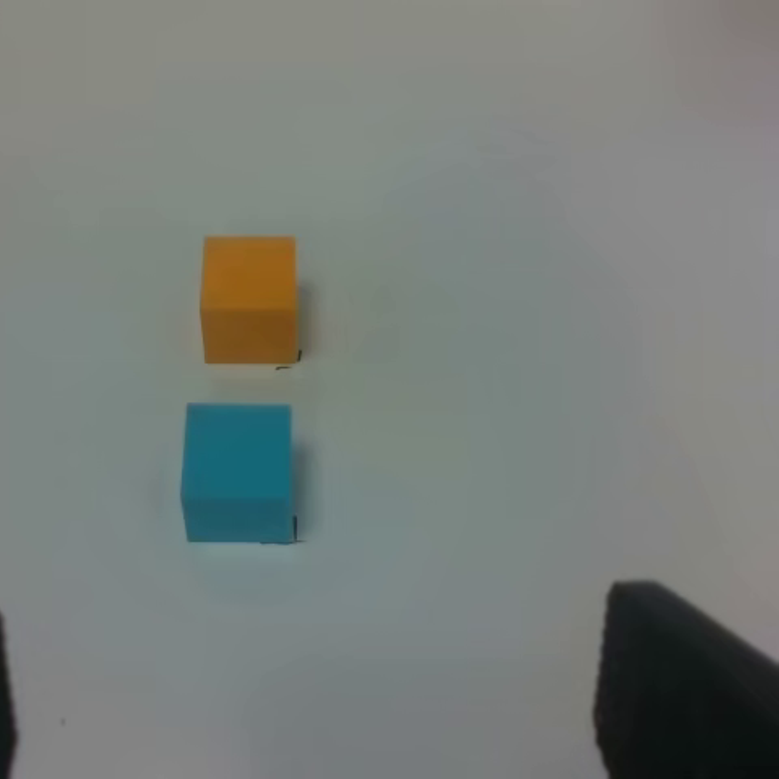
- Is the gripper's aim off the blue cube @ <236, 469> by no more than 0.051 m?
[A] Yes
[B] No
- B
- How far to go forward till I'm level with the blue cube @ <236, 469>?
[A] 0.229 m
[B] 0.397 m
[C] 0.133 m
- A
